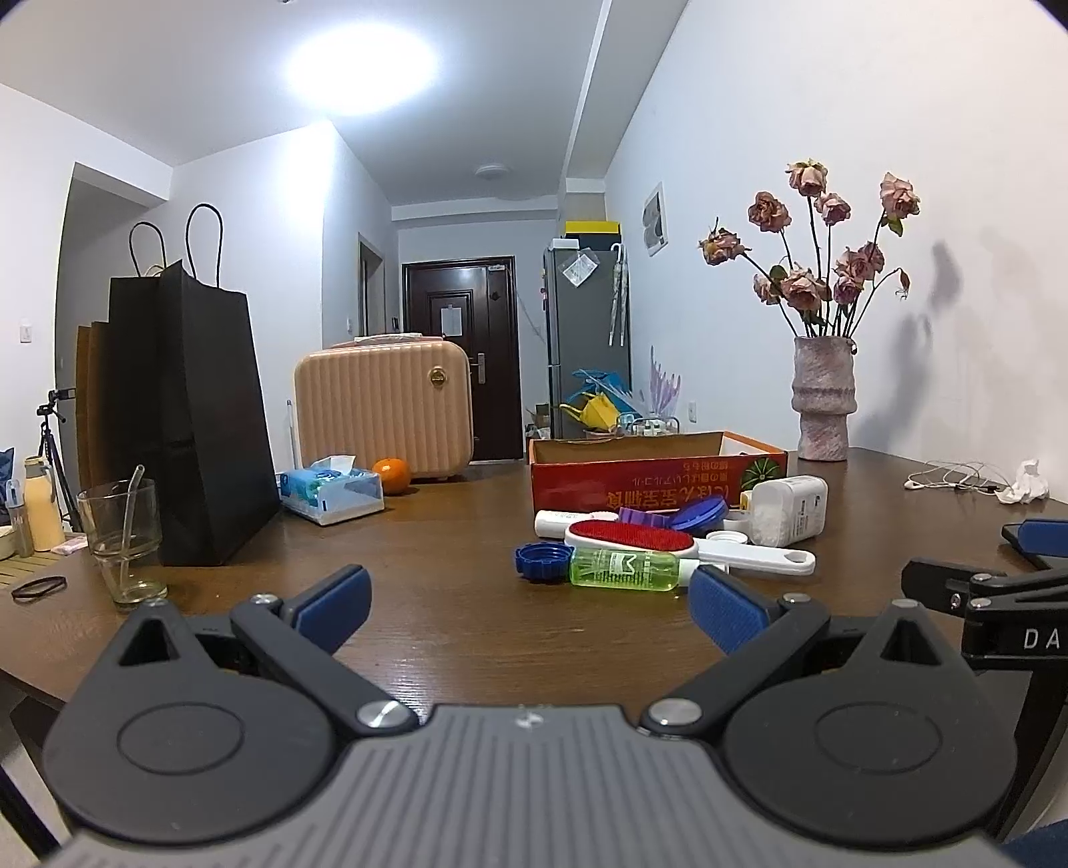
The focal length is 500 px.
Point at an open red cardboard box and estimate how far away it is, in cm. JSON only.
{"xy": [658, 473], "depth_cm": 57.6}
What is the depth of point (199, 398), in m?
0.450
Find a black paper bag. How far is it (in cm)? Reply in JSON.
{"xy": [191, 428], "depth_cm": 42.5}
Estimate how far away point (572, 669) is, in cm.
28.4
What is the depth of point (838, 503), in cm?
58.0
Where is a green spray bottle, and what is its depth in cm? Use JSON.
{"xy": [628, 569], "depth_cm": 38.1}
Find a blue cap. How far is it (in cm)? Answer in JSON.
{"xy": [543, 561], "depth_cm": 41.3}
